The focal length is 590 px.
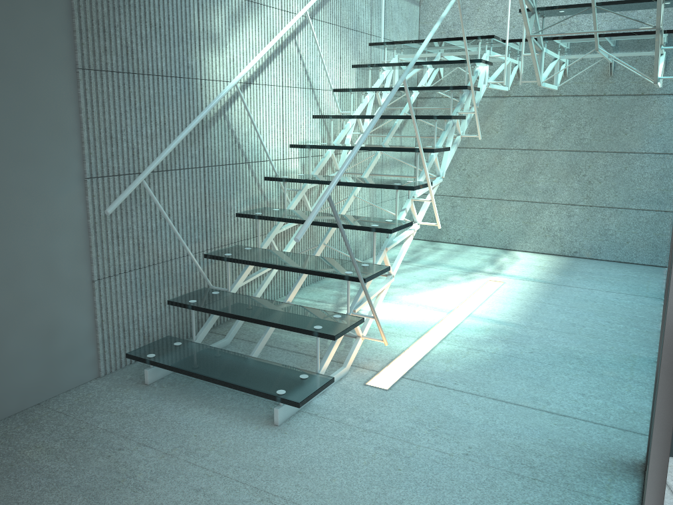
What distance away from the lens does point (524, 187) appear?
15.1ft

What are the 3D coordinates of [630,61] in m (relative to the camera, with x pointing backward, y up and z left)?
(-4.09, 1.34, -2.06)

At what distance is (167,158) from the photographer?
2.58m

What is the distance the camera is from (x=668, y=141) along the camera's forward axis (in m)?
4.07

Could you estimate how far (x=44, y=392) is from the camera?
2212 mm

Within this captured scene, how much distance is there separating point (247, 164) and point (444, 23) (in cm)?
251

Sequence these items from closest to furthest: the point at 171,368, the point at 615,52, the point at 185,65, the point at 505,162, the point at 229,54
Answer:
1. the point at 171,368
2. the point at 185,65
3. the point at 229,54
4. the point at 615,52
5. the point at 505,162

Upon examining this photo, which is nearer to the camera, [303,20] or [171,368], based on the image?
[171,368]

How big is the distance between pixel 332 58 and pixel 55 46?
194 cm

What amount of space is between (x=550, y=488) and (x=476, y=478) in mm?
206

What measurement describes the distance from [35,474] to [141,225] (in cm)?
107

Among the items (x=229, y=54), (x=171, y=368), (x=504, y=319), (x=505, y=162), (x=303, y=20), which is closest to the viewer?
(x=171, y=368)

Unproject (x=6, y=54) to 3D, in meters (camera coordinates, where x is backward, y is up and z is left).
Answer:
(-1.92, 0.65, 1.09)

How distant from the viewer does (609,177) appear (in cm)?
430

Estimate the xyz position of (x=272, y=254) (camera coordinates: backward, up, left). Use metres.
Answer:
(-2.70, -0.01, 0.29)

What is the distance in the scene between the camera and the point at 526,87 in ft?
14.6

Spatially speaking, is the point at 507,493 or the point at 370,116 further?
the point at 370,116

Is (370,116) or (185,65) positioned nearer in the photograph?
(185,65)

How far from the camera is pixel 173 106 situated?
2569 mm

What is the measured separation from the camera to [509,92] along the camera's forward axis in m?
4.53

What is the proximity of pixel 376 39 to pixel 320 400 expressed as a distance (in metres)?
2.86

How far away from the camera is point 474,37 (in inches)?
138

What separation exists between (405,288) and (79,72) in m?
2.25
